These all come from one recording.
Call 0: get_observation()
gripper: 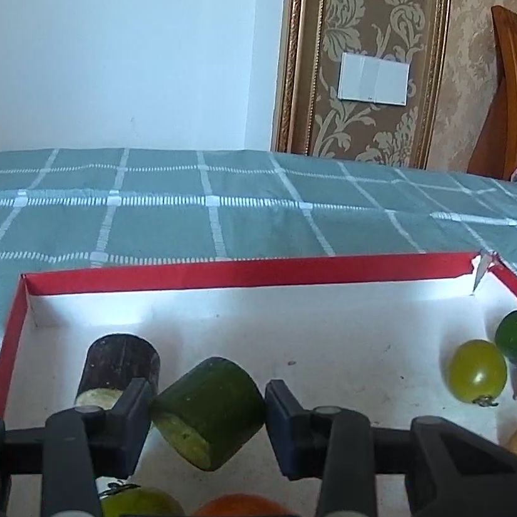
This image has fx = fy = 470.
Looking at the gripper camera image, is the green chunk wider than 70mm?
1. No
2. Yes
1
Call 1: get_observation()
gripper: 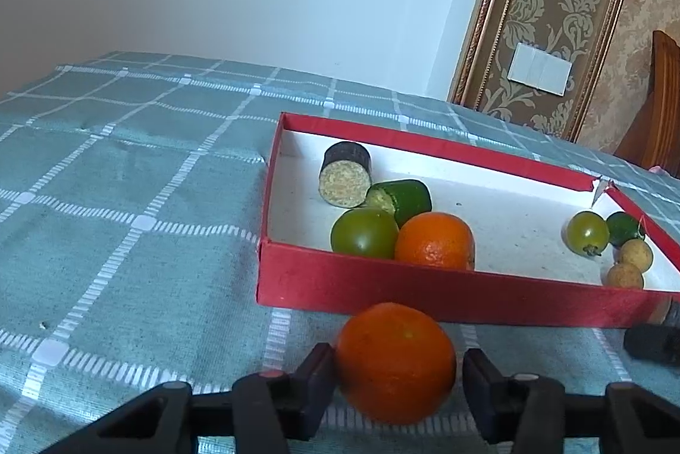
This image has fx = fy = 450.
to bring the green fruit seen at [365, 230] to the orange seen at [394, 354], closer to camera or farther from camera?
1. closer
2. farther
1
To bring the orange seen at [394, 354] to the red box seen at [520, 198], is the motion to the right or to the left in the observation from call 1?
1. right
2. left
1
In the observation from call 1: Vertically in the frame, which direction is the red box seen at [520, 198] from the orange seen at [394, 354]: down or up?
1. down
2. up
2
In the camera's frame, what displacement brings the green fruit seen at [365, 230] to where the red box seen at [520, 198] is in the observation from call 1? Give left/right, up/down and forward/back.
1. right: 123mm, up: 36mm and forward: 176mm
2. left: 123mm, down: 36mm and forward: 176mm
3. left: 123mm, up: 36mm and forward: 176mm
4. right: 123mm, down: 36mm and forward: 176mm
1
